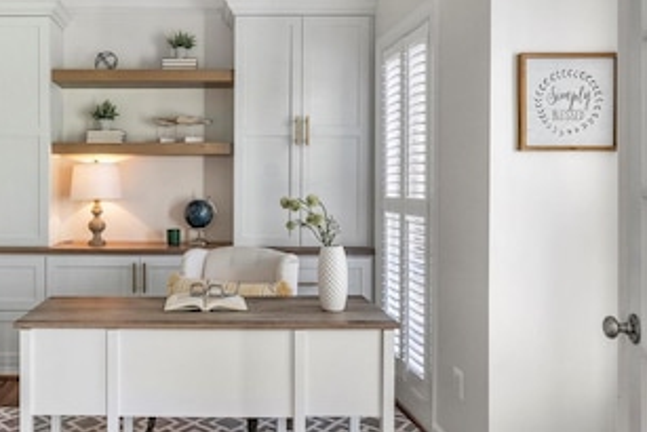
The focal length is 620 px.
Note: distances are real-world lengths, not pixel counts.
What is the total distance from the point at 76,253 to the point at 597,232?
9.12 feet

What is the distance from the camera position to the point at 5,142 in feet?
12.1

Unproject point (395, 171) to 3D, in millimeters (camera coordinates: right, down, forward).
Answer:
(383, -261, 3767)

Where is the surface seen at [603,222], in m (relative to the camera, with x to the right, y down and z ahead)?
(1.04, 0.02, 2.68)

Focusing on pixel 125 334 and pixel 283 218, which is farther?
pixel 283 218

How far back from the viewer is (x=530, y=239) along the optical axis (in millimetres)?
2640

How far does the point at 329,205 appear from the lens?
13.6 ft

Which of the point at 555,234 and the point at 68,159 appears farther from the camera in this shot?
the point at 68,159

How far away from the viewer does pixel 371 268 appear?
160 inches

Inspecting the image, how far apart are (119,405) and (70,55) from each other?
3023 mm

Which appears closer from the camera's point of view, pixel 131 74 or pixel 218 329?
pixel 218 329

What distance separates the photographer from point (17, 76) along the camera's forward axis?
12.1 feet

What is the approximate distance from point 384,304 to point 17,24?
290 cm

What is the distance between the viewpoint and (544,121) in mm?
2612

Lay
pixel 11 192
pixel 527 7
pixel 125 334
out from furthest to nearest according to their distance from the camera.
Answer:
1. pixel 11 192
2. pixel 527 7
3. pixel 125 334

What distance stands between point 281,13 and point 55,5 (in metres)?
1.48

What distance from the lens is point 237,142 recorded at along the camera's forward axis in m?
4.03

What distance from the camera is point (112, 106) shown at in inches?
164

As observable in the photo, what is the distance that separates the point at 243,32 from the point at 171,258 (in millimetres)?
1542

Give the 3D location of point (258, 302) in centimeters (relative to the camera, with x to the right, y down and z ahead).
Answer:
(-27, 34, 246)

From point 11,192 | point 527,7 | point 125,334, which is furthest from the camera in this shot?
point 11,192

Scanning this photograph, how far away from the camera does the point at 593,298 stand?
268 centimetres

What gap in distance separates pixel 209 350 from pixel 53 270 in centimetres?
206
